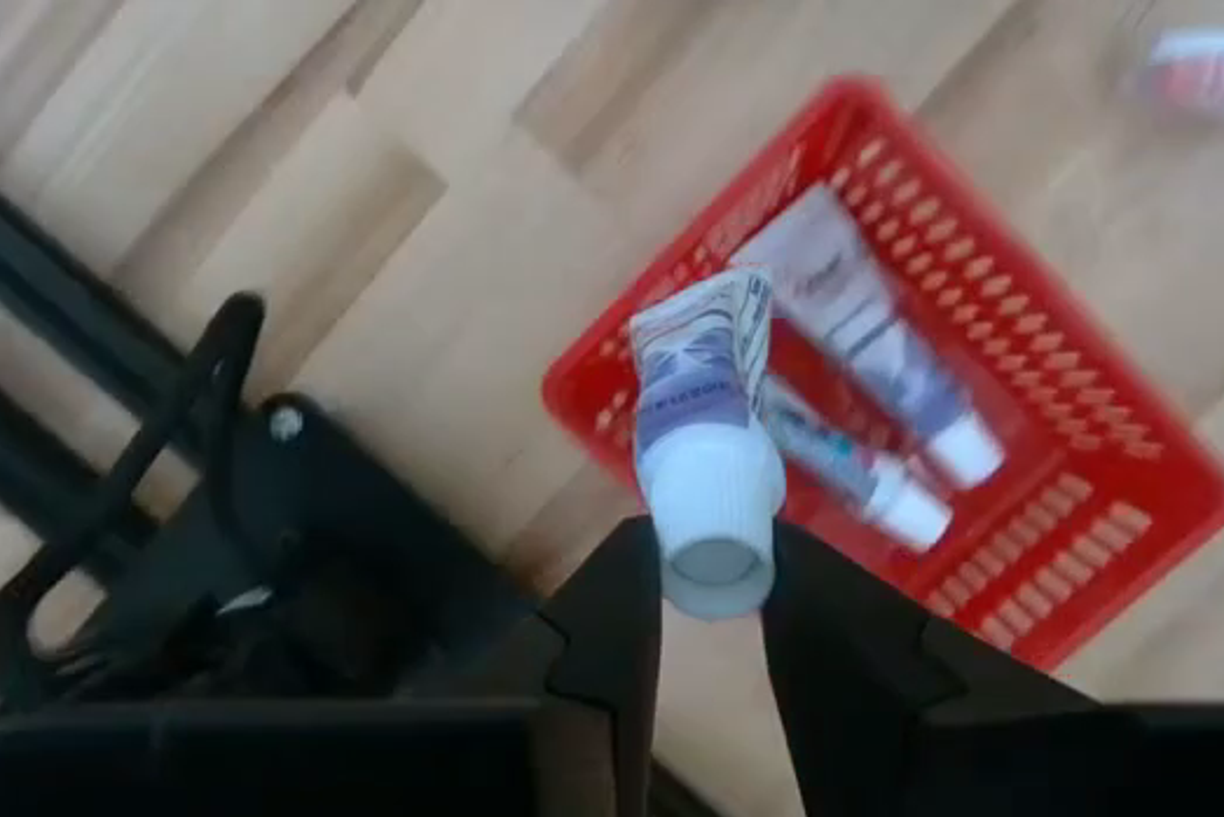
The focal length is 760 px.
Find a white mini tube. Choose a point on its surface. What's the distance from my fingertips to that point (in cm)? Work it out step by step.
Where the fingertips would meet: pixel (713, 561), depth ~ 11.0 cm
White mini tube: pixel (703, 422), depth ~ 11.1 cm
Ahead = object depth - fingertip depth = 11.1 - 11.0 = 0.1 cm
Right of the fingertips ~ -0.1 cm
Down from the fingertips ~ -2.0 cm
Total distance = sqrt(ahead**2 + right**2 + down**2) = sqrt(0.1**2 + (-0.1)**2 + (-2.0)**2) = 2.0 cm
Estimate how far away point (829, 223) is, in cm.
22.1
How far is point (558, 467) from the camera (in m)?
0.26
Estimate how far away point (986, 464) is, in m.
0.24
